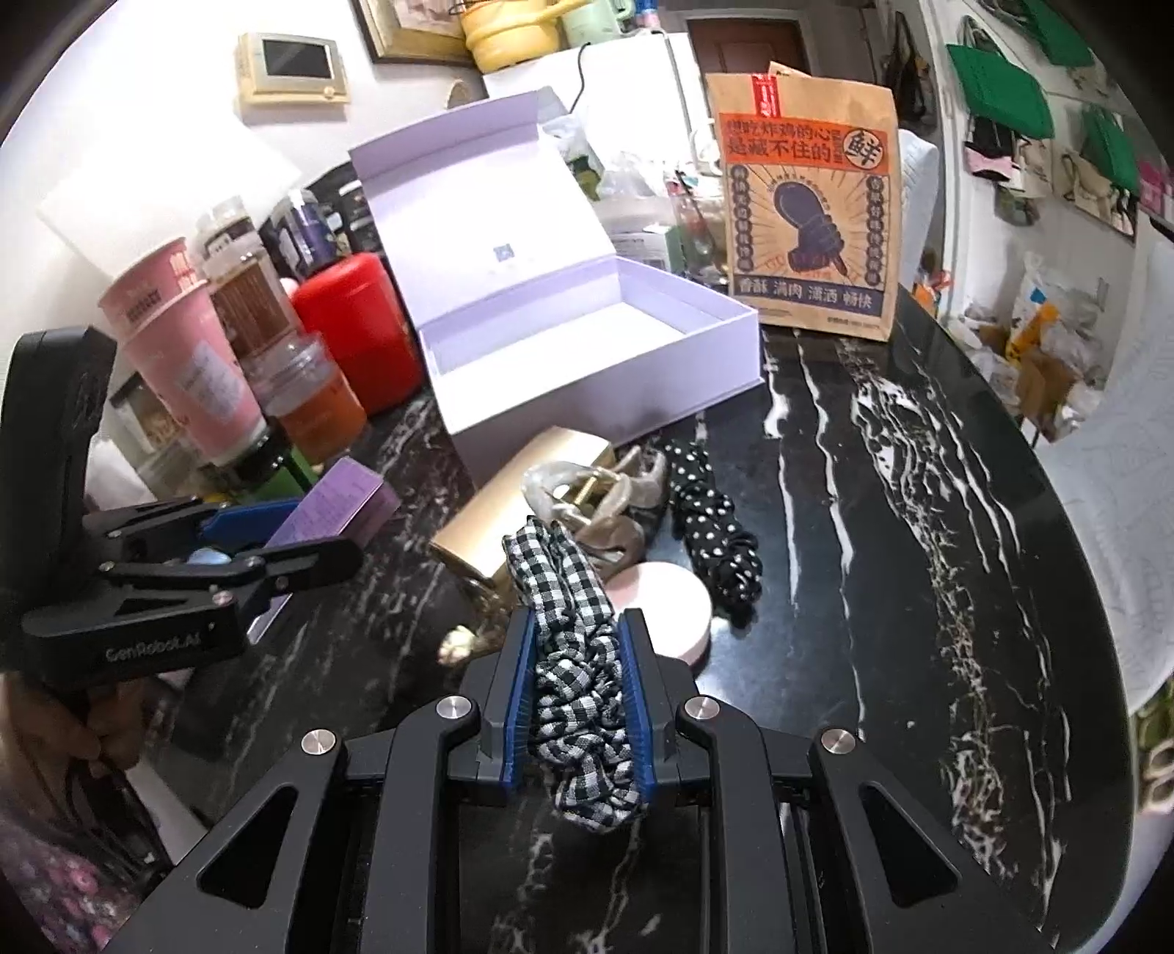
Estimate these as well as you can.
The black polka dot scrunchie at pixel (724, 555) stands 2.8 cm high.
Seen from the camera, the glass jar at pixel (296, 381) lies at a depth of 30.8 cm.
